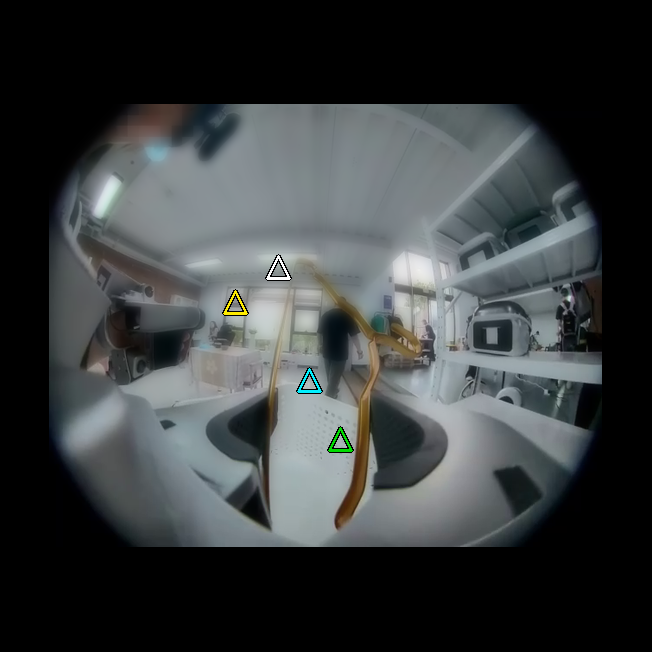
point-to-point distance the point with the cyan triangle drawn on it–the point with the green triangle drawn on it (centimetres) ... 285
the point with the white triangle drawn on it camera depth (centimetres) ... 339
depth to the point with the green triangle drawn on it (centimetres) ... 21
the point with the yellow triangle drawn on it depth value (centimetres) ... 399
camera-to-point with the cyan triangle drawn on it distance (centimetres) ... 284
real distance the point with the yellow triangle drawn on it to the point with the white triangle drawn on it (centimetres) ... 207
